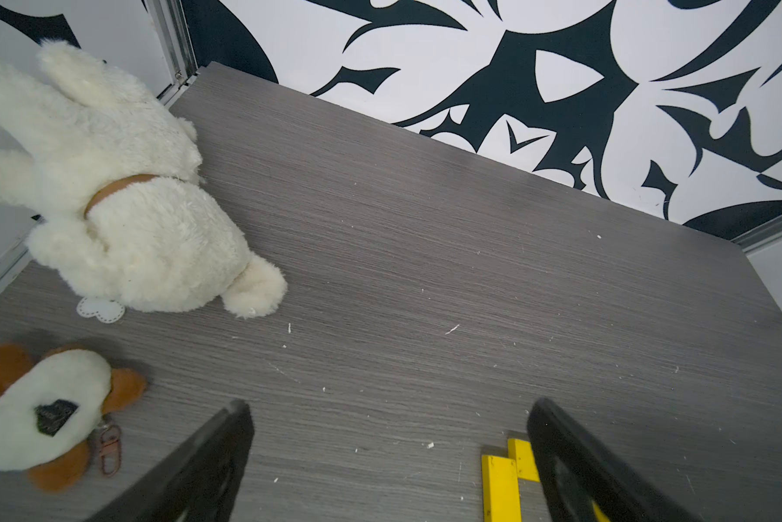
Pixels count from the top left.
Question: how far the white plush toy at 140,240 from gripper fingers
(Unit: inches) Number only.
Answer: 8.7

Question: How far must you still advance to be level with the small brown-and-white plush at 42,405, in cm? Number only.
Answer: 7.4

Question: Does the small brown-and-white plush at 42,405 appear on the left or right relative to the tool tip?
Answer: left

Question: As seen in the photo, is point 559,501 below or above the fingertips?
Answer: below

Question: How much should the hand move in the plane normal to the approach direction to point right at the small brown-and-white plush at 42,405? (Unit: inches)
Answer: left 9.3 / down 3.6

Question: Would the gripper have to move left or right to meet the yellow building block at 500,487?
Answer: right

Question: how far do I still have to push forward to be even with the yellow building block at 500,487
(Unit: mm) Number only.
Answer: 85

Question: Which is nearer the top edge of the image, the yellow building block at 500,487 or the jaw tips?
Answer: the jaw tips

